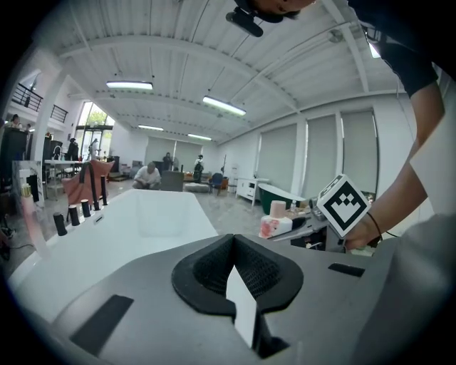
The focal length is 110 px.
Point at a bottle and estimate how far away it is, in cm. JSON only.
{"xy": [274, 224], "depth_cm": 19.7}
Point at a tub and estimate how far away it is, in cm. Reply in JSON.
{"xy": [269, 193], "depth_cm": 225.2}
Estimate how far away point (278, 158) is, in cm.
303.8
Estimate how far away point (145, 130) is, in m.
4.278
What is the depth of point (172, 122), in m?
4.161
